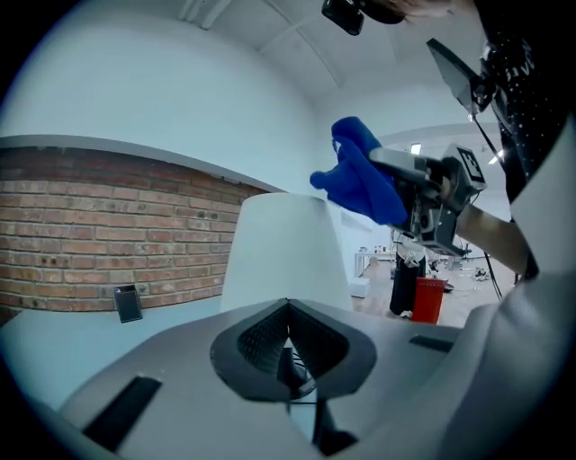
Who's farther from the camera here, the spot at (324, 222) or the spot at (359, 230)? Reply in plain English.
The more distant is the spot at (359, 230).
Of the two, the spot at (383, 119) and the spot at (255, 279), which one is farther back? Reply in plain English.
The more distant is the spot at (383, 119).
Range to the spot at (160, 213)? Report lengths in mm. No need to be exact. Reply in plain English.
The depth is 491 millimetres.
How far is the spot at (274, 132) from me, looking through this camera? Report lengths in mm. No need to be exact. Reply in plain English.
925 millimetres from the camera.
